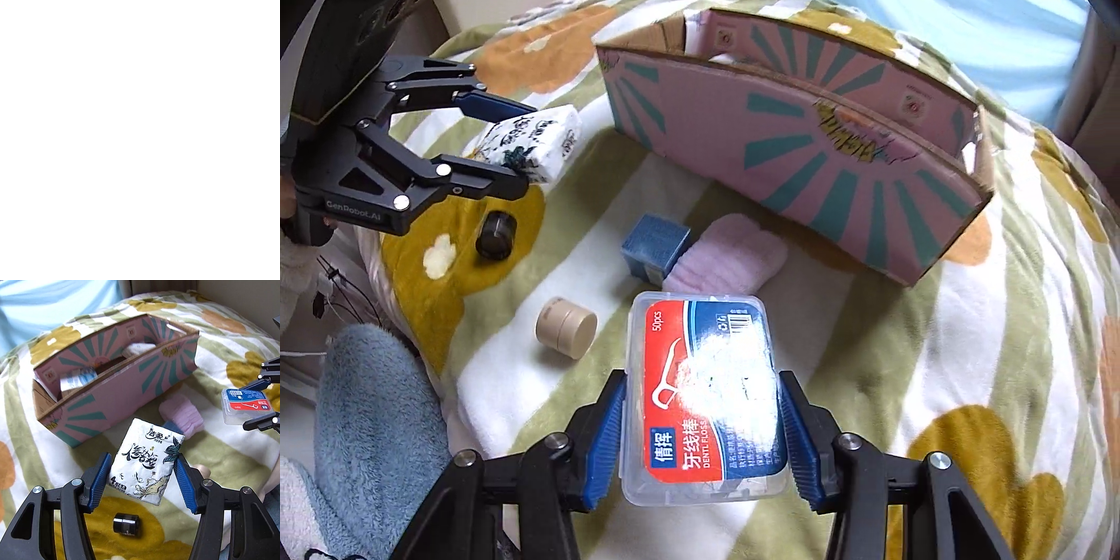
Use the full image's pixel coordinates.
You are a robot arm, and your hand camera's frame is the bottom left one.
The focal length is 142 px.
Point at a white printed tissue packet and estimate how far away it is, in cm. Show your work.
Location: (146, 463)
Edges: (118, 450), (172, 472)
Apparent size = sqrt((172 - 118)^2 + (472 - 450)^2) = 58 px
Physical size ≈ 4.6 cm
Distance from the camera = focal length * physical size / apparent size = 142 * 4.6 / 58 = 11.3 cm
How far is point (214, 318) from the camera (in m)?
0.51
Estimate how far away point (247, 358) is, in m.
0.31
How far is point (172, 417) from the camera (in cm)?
23.3
